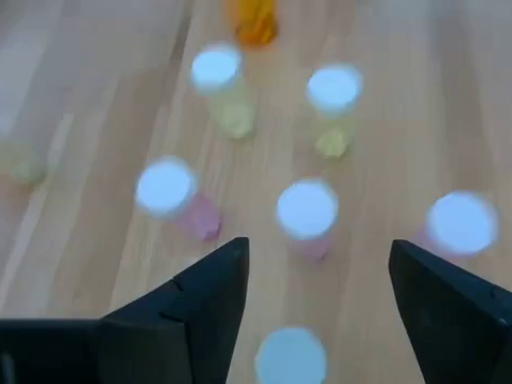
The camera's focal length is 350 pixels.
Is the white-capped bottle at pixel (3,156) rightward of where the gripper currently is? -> Nope
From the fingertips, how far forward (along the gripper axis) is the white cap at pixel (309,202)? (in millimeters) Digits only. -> 51
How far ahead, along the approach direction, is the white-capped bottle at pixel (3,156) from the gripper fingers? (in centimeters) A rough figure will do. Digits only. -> 16
